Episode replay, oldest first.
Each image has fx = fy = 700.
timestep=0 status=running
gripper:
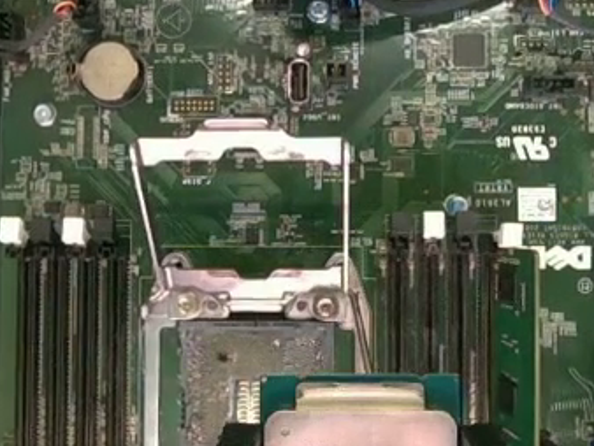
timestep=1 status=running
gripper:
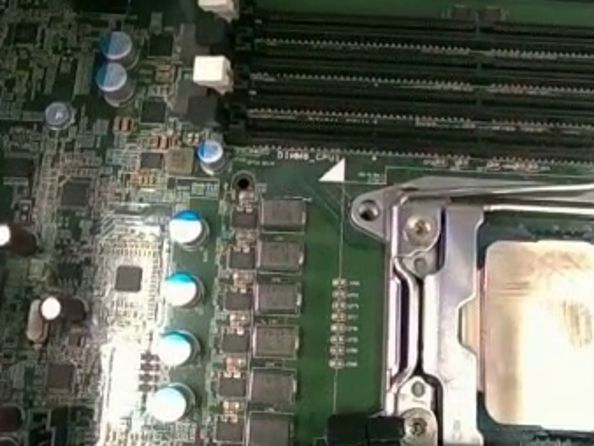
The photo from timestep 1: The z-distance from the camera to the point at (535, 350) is 6 inches.
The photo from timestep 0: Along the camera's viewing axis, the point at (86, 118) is 9 inches out.
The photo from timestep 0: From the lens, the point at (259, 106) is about 9 inches away.
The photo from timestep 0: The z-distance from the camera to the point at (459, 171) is 9 inches.
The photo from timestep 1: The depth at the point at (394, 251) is 7 inches.
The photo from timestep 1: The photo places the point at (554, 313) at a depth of 6 inches.
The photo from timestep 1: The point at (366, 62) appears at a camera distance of 7 inches.
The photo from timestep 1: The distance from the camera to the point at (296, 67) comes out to 7 inches.
